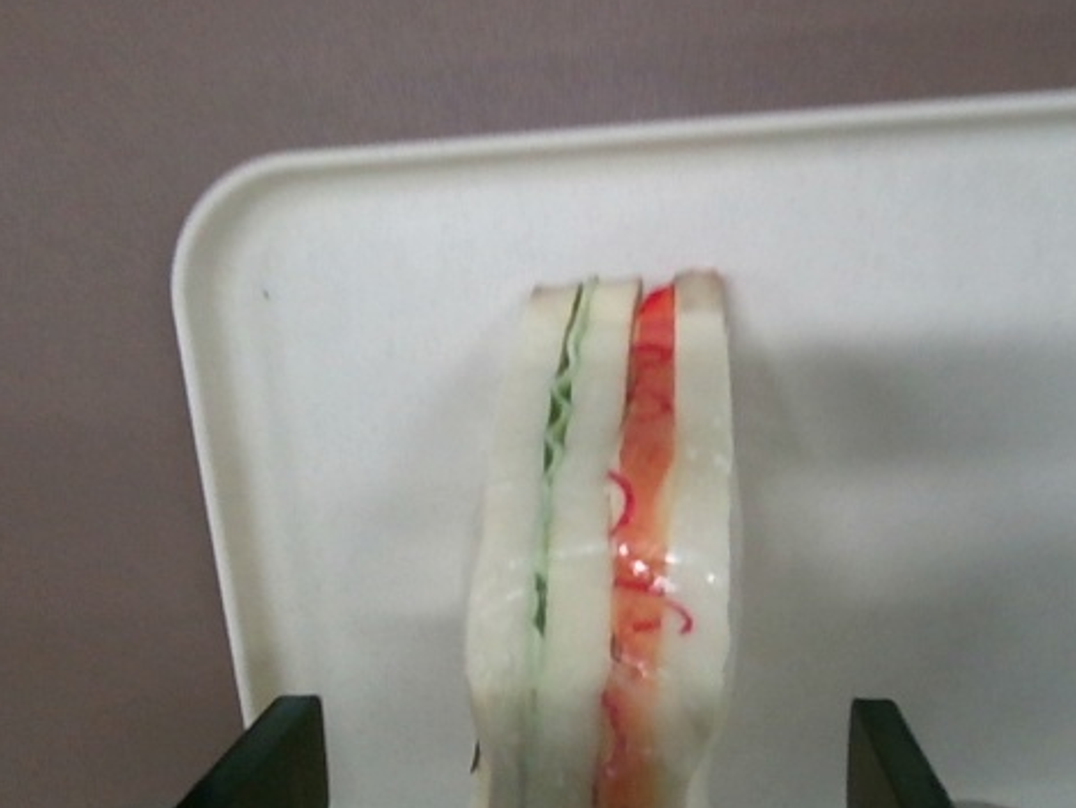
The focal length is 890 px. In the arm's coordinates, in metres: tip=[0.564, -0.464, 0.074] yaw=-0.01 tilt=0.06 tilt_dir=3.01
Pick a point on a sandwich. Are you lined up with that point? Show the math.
Sandwich: pixel (599, 623)
Going straight down, the gripper lands at: (594, 710)
Gap right in the picture: about 0.003 m
Gap up in the picture: about 0.020 m
Picture right, in the arm's axes = (cos(yaw), sin(yaw)) = (cos(-0.01), sin(-0.01)) = (1.000, -0.010)
Picture up, in the arm's axes = (-sin(yaw), cos(yaw)) = (0.010, 1.000)
Move = gap right * picture right + gap up * picture up = 0.003 * (1.000, -0.010) + 0.020 * (0.010, 1.000) = (0.003, 0.020) m
Goal = tip + move = (0.564, -0.464) + (0.003, 0.020) = (0.567, -0.444) m
Distance to move = sqrt(0.003^2 + 0.020^2) = 0.02022 m
Lined up (within 0.02 m)? 0.02022 >= 0.02, so no
